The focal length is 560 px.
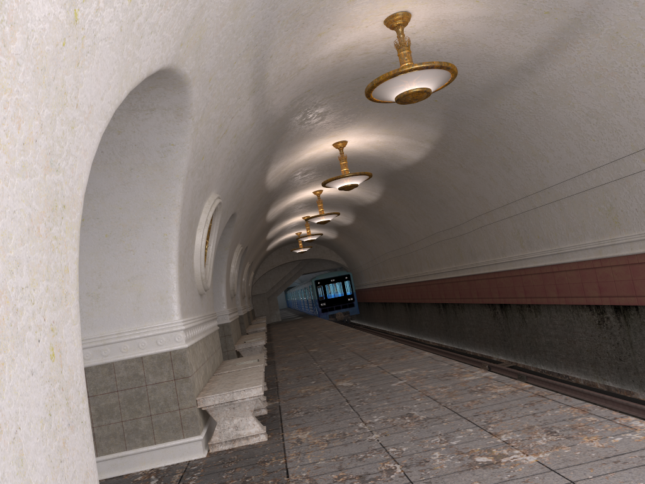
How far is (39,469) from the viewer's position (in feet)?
5.85

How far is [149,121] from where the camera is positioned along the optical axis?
4.31 metres

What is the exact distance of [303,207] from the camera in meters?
18.1

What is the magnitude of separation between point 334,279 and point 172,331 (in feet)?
79.5

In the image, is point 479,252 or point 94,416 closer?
point 94,416

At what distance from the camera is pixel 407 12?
598 cm

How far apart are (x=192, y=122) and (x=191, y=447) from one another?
282 cm

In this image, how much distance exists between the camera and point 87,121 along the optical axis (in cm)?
243

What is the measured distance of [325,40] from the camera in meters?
5.95

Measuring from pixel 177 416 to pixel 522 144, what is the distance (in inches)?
252

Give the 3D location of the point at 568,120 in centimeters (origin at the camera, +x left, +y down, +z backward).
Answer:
(-321, -159, -730)

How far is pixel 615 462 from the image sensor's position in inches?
124

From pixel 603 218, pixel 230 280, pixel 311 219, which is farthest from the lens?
pixel 311 219

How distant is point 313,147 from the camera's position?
10.6 m

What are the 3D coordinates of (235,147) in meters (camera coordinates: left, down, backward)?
(1.04, -1.12, -6.65)

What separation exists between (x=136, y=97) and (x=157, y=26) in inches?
44.8

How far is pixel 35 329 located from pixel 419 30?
573 cm

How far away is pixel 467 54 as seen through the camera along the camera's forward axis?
702 centimetres

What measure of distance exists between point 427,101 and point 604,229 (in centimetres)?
319

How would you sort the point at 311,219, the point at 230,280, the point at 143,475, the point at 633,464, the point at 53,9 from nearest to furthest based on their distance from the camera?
the point at 53,9
the point at 633,464
the point at 143,475
the point at 230,280
the point at 311,219

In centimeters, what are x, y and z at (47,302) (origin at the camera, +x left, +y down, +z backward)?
(100, 22, -203)

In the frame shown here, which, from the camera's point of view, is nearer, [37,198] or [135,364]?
[37,198]

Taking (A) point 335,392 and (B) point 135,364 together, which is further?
(A) point 335,392
